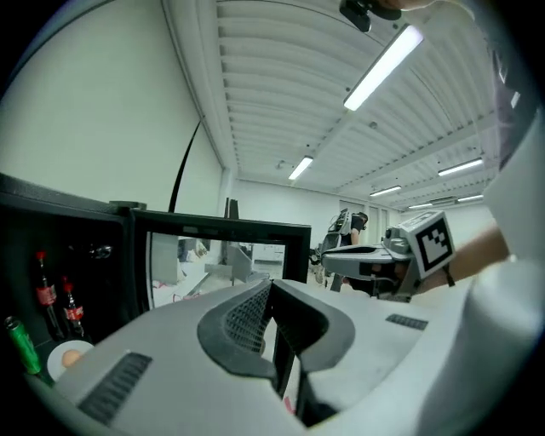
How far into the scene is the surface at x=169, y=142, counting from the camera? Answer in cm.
104.6
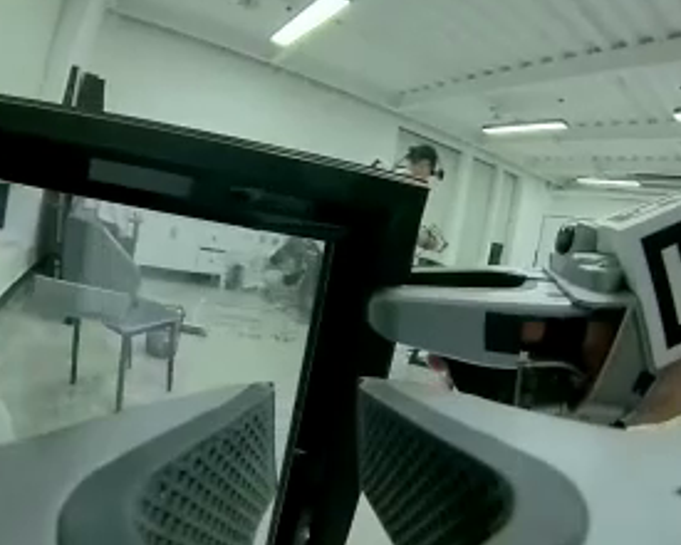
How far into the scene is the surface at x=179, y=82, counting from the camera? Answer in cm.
354.7
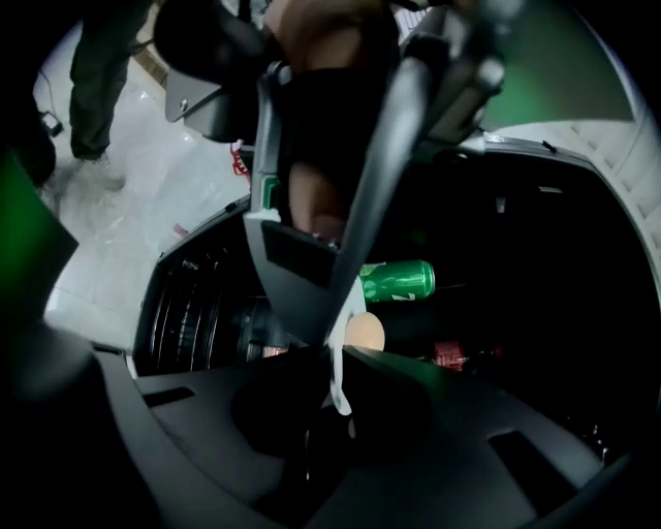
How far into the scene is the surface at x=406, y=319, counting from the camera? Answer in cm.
26.8
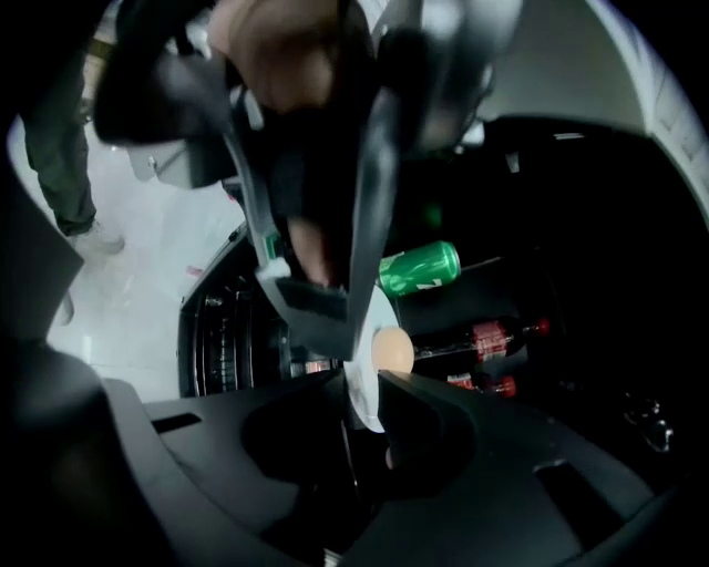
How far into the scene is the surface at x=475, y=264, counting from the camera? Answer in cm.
26.7
